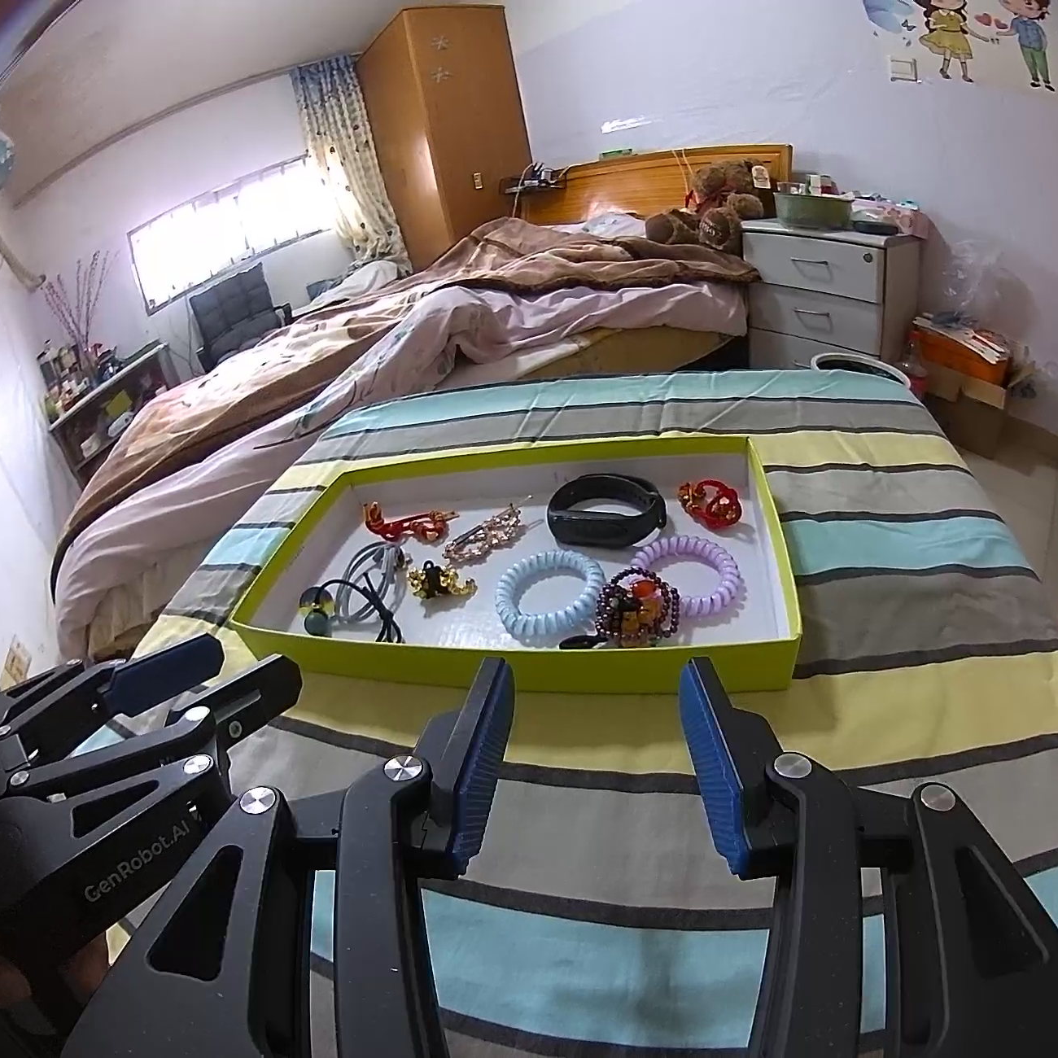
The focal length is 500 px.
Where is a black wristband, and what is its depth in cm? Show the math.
Position in the image: (571, 526)
Opposite edges: (548, 511), (666, 511)
Apparent size = 666 − 548 = 118 px
True size ≈ 6.4 cm
Depth = focal length × true size ÷ apparent size = 500 × 6.4 ÷ 118 = 27.1 cm
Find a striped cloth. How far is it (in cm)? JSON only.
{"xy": [598, 927], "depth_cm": 12.8}
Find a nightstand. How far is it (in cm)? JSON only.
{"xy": [833, 291], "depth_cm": 100.5}
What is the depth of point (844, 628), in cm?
20.4
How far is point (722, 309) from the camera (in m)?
1.116
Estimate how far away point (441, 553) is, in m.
0.275
